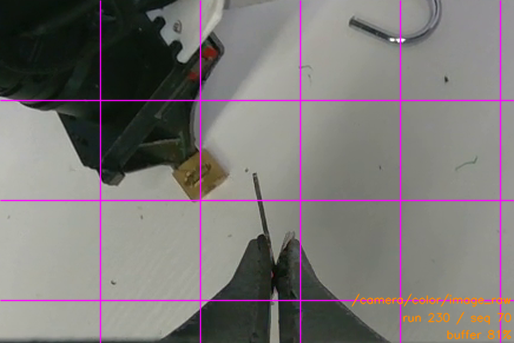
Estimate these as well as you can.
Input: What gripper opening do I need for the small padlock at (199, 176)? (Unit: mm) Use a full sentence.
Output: The width across the small padlock at (199, 176) works out to 31 mm.
